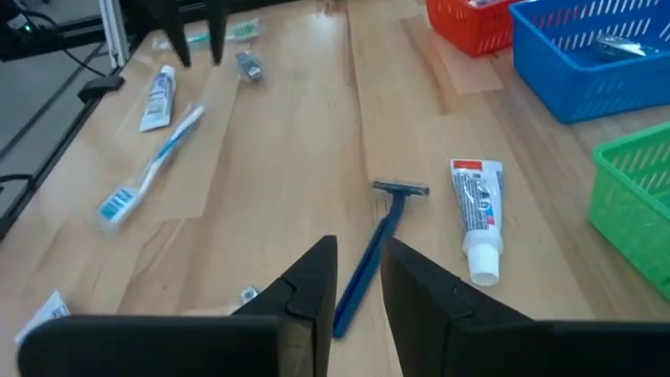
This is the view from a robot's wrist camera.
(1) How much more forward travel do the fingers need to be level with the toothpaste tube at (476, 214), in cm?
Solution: 9.9 centimetres
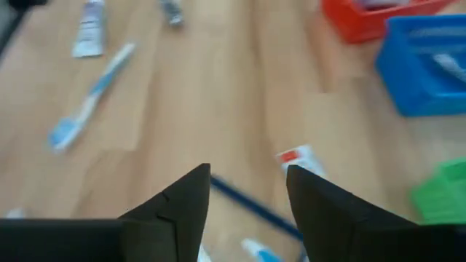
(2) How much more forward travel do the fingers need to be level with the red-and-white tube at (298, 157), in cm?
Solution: 12.2 centimetres
